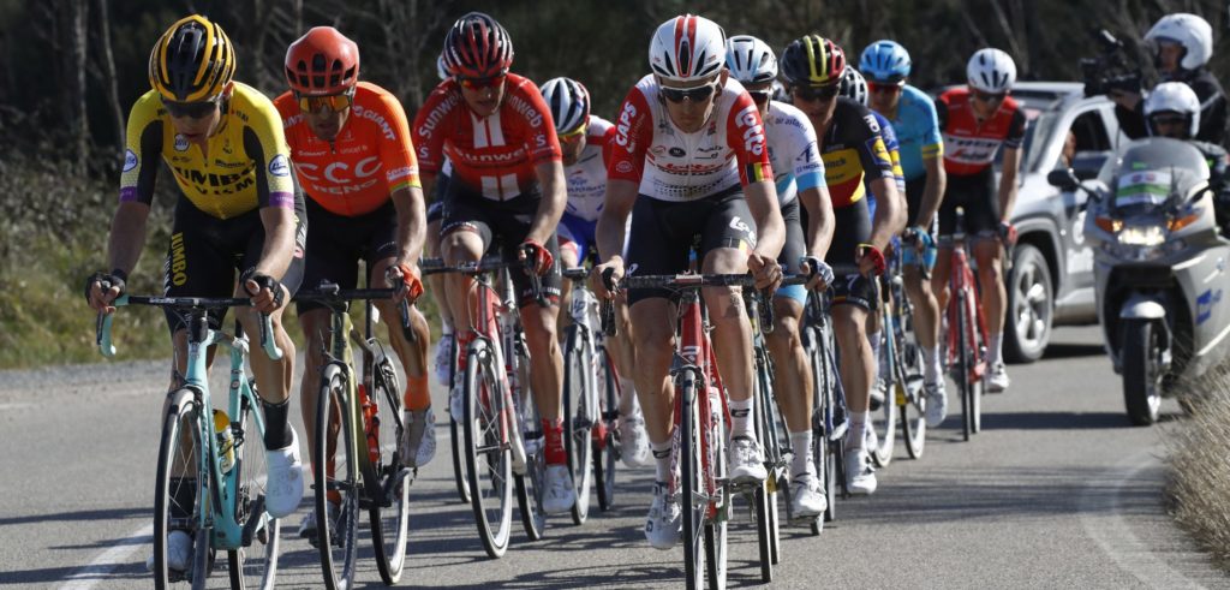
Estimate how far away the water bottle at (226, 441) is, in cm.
1336.7
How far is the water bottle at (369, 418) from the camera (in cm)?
1553.9
